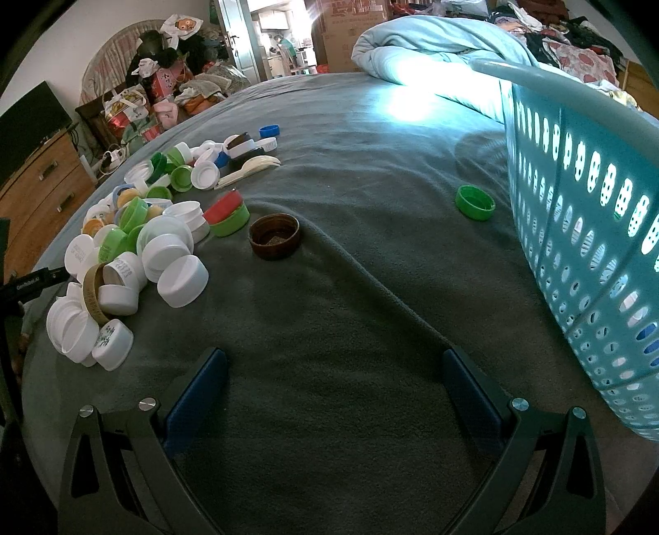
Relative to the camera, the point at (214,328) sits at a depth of 4.6in.
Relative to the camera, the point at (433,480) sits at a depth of 2.5in.
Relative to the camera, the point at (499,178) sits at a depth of 7.3in.
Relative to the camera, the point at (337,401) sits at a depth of 3.6in.
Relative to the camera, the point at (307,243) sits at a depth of 5.8in.
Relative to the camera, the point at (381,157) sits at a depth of 8.7in.
